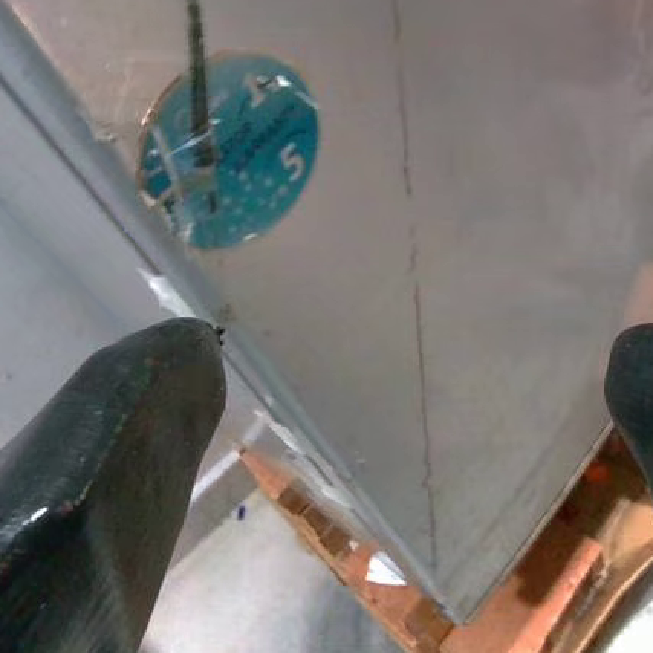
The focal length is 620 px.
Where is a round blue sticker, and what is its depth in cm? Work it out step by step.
Pixel: (231, 147)
Edge pixels: (163, 214), (299, 78)
Span in pixels = √((299 - 163)² + (214 - 78)²) = 192 px
Actual span ≈ 7.2 cm
Depth = focal length × actual span / span in pixels = 620 × 7.2 / 192 = 23.2 cm
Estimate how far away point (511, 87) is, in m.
0.331
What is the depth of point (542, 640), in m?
0.665
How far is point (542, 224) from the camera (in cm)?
40.4
